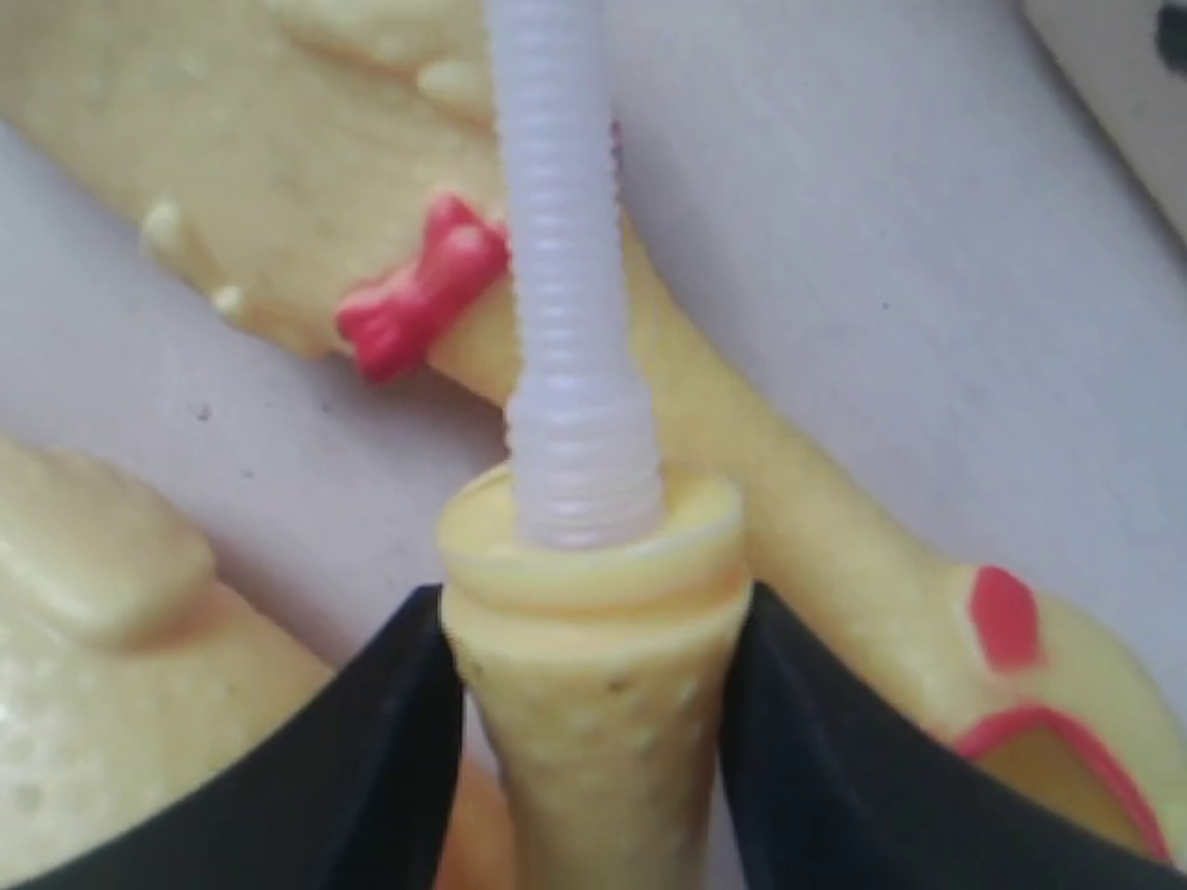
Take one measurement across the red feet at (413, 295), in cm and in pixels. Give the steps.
True size: about 2.6 cm
Edge pixels: (356, 357), (484, 220)
Apparent size = sqrt((484 - 356)^2 + (357 - 220)^2) = 187 px
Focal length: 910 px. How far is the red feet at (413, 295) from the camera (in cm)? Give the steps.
Depth = focal length * true size / apparent size = 910 * 2.6 / 187 = 12.7 cm
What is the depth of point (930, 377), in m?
0.17
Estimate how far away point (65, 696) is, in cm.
10.3
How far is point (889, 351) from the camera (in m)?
0.17
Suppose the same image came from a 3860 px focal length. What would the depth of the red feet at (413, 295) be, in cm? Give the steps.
Depth = focal length * true size / apparent size = 3860 * 2.6 / 187 = 53.7 cm
